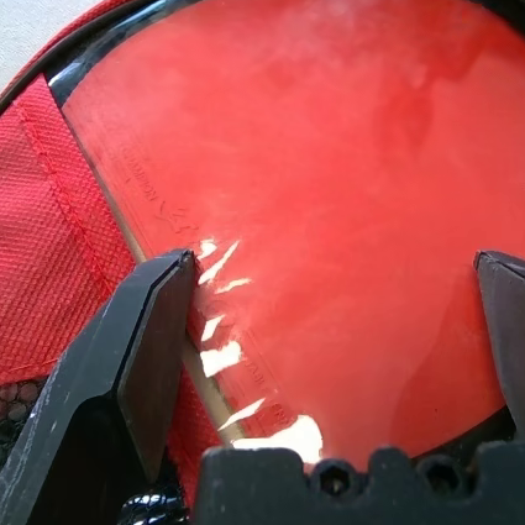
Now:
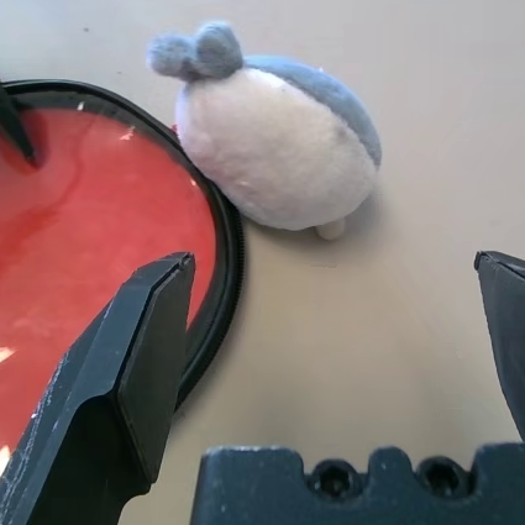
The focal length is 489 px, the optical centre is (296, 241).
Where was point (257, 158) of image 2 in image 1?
out of view
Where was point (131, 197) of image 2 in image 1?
[490, 84]
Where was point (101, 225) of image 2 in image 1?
[449, 115]
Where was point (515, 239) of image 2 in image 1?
out of view
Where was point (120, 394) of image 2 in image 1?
on the gripper
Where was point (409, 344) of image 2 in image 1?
out of view
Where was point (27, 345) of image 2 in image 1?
[344, 259]
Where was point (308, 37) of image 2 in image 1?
out of view
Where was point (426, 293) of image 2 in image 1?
out of view
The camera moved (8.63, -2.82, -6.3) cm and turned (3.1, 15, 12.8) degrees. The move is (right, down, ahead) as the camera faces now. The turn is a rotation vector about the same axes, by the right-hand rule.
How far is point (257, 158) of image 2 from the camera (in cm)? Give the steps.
Match in image 1: out of view, so can't triangulate
Estimated depth ≈ 19.3 cm
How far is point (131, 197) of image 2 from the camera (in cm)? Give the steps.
Match in image 1: (490, 84)
Lens distortion: small
With the camera's turn undone = (490, 84) rotated by (-3.1, -15, -12.8) degrees = (319, 98)
Parallax in x = 319 − 131 = 188 px
Pixels from centre = 319 − 296 = 23 px
Depth = (focal length × move right − pixels from centre × move ahead) / parallax = (489 × 8.63 − 23 × (-6.3)) / 188 = (4220.07 − (-144.9)) / 188 = 4364.97 / 188 = 23.2 cm
